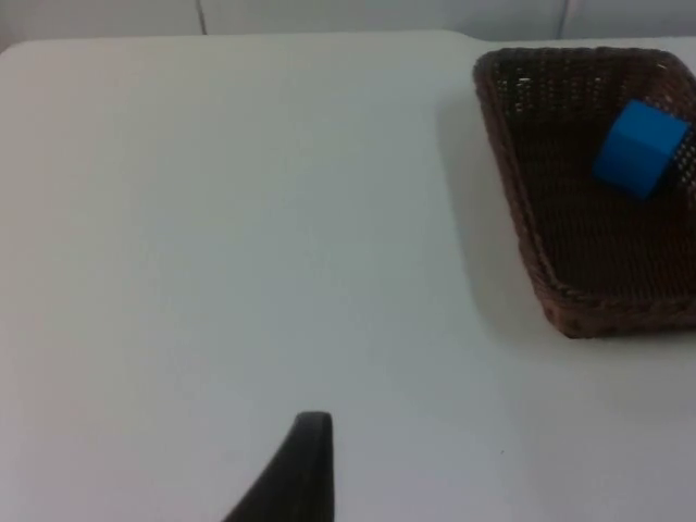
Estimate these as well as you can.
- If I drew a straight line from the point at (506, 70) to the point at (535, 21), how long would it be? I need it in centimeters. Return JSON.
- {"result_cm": 20.1}
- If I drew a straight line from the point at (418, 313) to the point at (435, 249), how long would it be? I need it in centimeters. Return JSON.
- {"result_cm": 6.6}
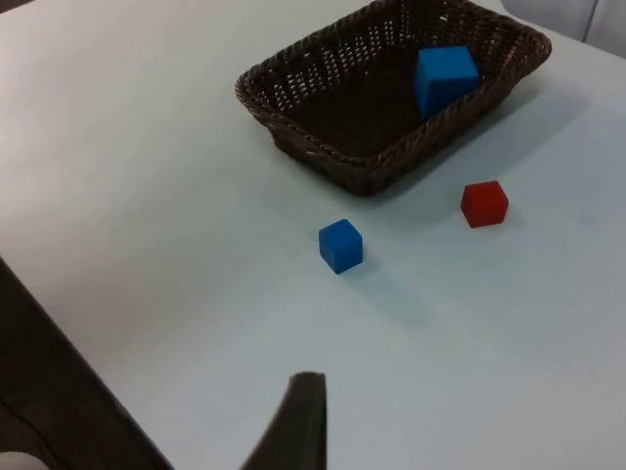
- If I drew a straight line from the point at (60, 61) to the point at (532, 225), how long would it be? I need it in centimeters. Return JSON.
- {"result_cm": 58.7}
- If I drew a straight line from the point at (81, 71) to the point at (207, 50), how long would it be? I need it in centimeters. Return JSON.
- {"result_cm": 15.3}
